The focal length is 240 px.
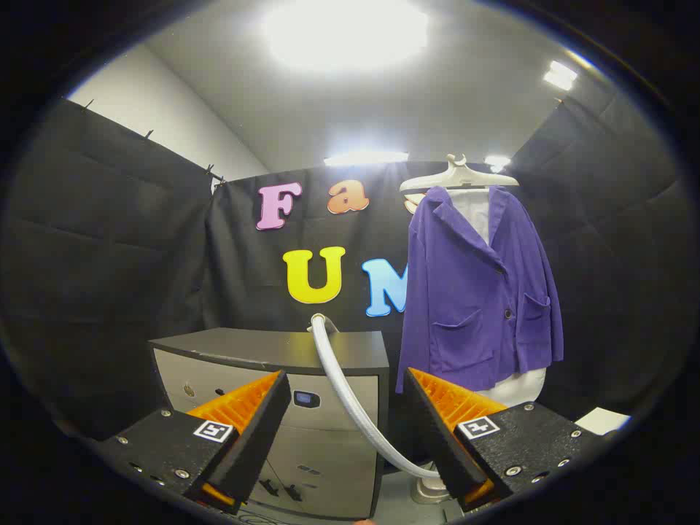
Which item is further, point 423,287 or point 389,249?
point 389,249

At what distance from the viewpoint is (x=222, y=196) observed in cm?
127.6

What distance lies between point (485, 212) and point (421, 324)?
0.380m

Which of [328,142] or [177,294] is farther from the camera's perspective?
[328,142]

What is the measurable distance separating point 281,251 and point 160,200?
2.415ft

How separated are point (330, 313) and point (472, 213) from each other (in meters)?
0.821

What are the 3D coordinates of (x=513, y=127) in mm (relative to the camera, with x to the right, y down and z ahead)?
(2108, -2017, 2024)

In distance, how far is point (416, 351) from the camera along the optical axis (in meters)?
0.510

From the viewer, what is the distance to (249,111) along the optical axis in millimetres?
1707

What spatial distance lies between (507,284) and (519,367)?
23.2cm

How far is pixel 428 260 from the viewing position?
54.9 cm

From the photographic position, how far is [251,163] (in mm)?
2431

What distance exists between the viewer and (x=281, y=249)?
121.9cm

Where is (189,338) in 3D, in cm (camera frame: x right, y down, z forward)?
(-38.2, 20.3, 44.7)

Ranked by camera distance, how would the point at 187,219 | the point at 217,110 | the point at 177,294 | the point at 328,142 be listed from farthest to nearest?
the point at 328,142 > the point at 217,110 > the point at 187,219 > the point at 177,294

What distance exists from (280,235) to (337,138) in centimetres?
208.3

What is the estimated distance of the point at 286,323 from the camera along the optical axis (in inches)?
43.95

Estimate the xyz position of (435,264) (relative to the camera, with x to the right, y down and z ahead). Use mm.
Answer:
(203, 4, 542)

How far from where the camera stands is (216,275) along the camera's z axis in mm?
1124

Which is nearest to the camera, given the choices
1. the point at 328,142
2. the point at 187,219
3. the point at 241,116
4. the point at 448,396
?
the point at 448,396

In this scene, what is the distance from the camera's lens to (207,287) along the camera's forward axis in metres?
1.101

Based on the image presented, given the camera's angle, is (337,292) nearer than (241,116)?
Yes

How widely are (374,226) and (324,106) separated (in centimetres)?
174.8
